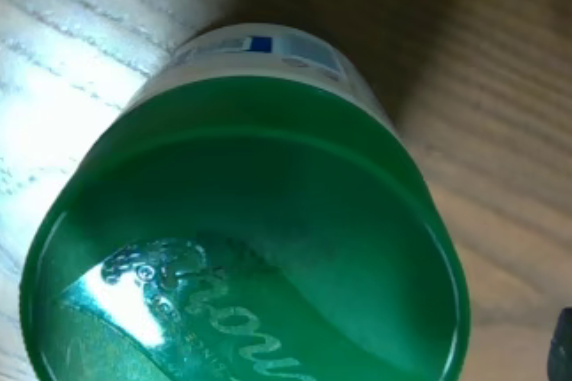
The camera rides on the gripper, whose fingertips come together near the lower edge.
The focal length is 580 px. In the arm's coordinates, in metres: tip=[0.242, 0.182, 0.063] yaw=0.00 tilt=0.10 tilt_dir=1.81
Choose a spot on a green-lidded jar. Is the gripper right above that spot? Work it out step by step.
Green-lidded jar: at (247, 303)
Going straight down, the gripper lands at: (246, 368)
Error right in the image ≈ 0.000 m
Error up in the image ≈ 0.018 m
Image right, in the arm's axes = (cos(yaw), sin(yaw)) = (cos(0.00), sin(0.00)) = (1.000, 0.000)
Image up, in the arm's axes = (-sin(yaw), cos(yaw)) = (0.000, 1.000)
Move = error right × image right + error up × image up = 0.000 × (1.000, 0.000) + 0.018 × (0.000, 1.000) = (0.000, 0.018) m
Target = tip + move = (0.242, 0.182) + (0.000, 0.018) = (0.242, 0.200) m
Distance to move = √(0.000² + 0.018²) = 0.018 m
Lined up (within 0.02 m)? 0.018 < 0.02, so yes
